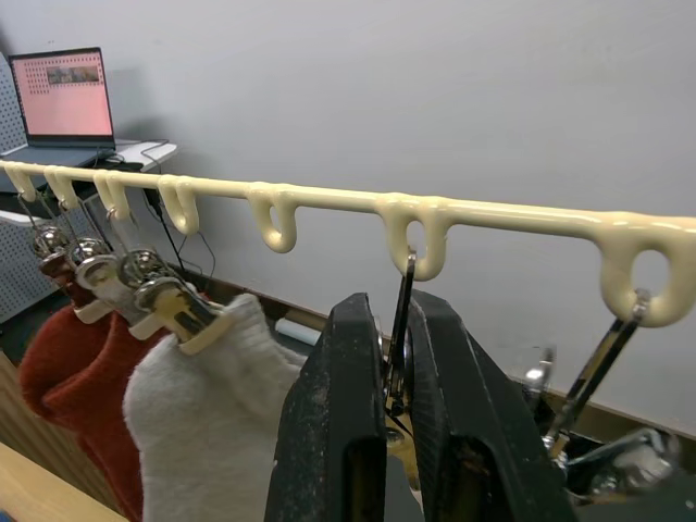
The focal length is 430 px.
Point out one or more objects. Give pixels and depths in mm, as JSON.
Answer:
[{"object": "metal clip", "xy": [400, 315], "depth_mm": 90}]

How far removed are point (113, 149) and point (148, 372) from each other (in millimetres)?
1034

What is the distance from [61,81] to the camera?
3.287 ft

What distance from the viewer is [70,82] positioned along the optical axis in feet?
3.261

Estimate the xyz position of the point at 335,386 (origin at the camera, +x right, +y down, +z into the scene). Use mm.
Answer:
(-2, 20, 66)

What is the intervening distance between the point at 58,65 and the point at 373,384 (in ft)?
4.097

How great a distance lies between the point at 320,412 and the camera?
0.208 ft

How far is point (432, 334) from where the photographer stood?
0.077m

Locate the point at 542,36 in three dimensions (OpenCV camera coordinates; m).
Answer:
(0.280, -0.324, 0.615)

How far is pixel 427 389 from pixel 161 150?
3.442 ft

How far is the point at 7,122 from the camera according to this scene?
1.093m

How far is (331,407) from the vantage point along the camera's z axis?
0.206 ft

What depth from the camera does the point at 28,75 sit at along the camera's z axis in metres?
1.033

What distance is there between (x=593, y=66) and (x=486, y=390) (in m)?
0.696

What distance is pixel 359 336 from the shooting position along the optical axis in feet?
0.246
